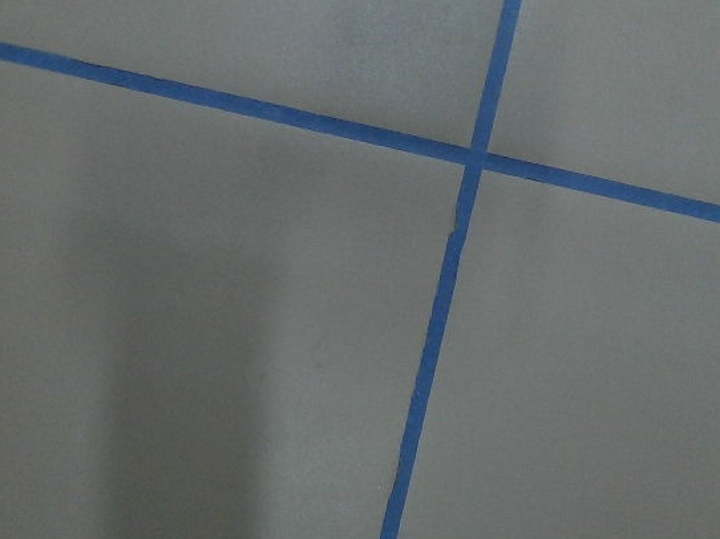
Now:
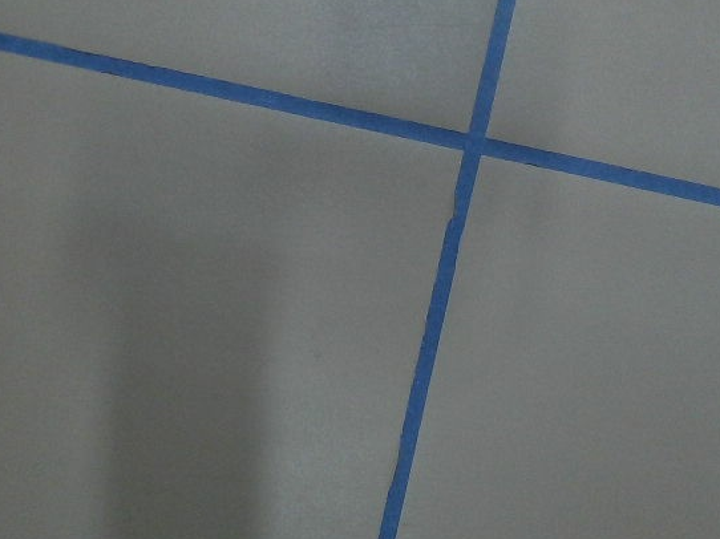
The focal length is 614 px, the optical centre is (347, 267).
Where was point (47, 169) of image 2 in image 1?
[53, 178]
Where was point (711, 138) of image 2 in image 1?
[709, 155]
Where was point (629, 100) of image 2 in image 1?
[628, 117]
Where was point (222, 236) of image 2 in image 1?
[226, 247]
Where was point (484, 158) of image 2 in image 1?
[485, 173]
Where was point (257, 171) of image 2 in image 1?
[261, 183]
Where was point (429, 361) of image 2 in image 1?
[429, 372]
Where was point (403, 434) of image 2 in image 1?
[402, 445]
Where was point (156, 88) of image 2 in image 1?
[162, 100]
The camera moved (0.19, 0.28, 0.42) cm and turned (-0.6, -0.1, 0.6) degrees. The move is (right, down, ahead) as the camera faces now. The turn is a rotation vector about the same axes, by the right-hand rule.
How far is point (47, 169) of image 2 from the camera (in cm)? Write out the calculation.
Same point in image 1: (53, 178)
Lens distortion: small
Without the rotation = (53, 178) rotated by (0.6, 0.1, -0.6) degrees = (53, 175)
Shift in x = 53 - 47 = 6 px, too small to triangulate
Depth by eye ≈ 34.9 cm
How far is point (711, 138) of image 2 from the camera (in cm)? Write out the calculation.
Same point in image 1: (709, 155)
Lens distortion: small
Without the rotation = (709, 155) rotated by (0.6, 0.1, -0.6) degrees = (710, 144)
Shift in y = 144 - 138 = 6 px, too small to triangulate
Depth by eye ≈ 35.4 cm
